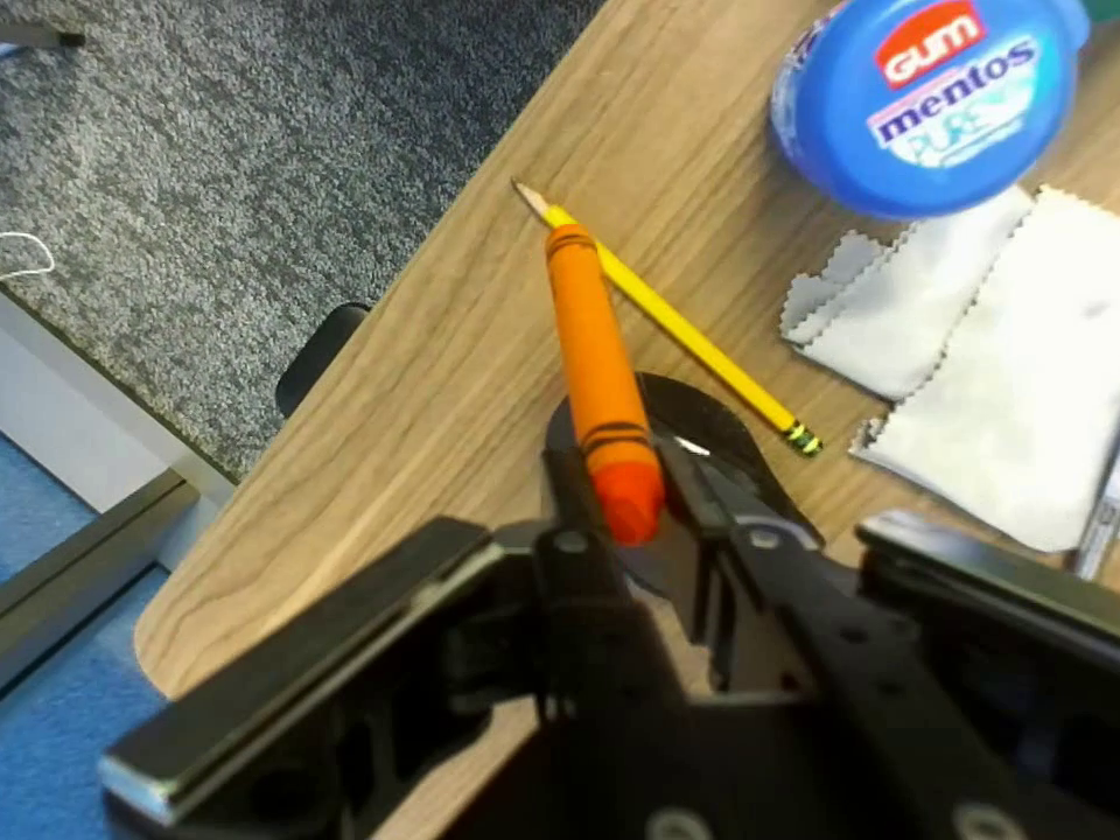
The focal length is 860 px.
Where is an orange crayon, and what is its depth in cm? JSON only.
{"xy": [608, 412], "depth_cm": 17.0}
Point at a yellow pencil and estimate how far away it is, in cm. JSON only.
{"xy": [649, 301], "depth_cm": 31.0}
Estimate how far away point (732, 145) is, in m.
0.29
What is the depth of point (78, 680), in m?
1.11
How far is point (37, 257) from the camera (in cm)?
126.0
